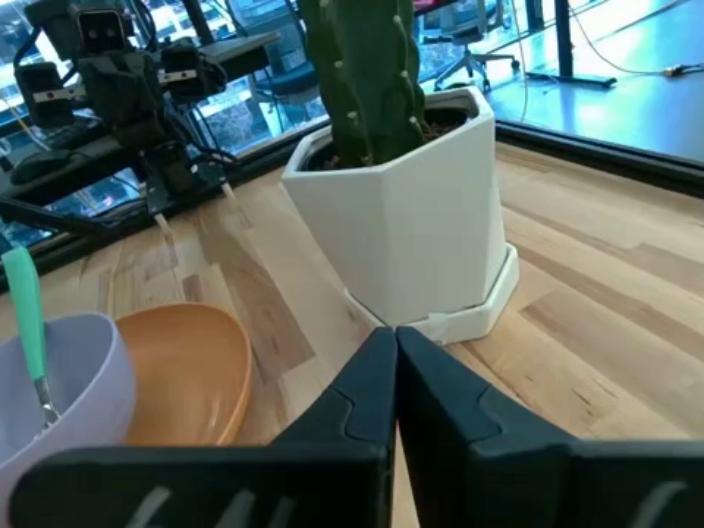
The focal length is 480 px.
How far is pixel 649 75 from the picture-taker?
2884 millimetres

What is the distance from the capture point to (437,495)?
72 millimetres

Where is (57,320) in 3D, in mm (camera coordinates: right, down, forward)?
(-216, 41, 349)

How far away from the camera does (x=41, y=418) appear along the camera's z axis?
0.343 meters

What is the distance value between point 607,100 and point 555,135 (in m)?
2.721

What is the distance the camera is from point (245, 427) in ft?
1.062

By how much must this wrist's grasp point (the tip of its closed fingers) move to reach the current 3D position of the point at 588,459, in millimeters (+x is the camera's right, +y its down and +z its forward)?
(7, -4, -74)

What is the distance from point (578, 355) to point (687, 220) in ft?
0.540

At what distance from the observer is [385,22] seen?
260mm

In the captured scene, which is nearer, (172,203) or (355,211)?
(355,211)

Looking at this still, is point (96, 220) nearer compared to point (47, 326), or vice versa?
point (47, 326)

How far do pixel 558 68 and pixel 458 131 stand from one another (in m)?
3.639

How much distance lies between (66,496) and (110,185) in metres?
1.109

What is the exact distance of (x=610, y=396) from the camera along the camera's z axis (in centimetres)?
26.0

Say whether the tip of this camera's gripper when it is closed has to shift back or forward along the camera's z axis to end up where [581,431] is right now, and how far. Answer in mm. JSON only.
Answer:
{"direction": "forward", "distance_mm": 139}

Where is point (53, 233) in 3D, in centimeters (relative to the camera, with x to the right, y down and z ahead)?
(-46.5, -4.7, 74.0)

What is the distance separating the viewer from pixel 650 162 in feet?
1.351

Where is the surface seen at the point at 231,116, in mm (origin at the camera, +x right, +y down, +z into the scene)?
(-815, -992, 3215)

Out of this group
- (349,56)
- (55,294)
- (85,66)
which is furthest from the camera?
(55,294)

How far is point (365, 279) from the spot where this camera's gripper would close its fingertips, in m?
0.209

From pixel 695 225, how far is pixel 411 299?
230 millimetres

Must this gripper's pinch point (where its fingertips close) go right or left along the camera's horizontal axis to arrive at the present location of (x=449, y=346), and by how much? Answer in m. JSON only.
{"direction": "right", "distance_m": 0.056}

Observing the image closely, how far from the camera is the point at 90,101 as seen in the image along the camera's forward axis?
52.8 centimetres

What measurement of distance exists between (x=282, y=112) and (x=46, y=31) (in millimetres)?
2863

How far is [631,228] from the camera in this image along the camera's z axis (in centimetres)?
37.4

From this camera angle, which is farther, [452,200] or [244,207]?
[244,207]

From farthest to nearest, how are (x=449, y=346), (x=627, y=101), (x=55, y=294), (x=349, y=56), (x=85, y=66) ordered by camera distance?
1. (x=627, y=101)
2. (x=55, y=294)
3. (x=85, y=66)
4. (x=449, y=346)
5. (x=349, y=56)
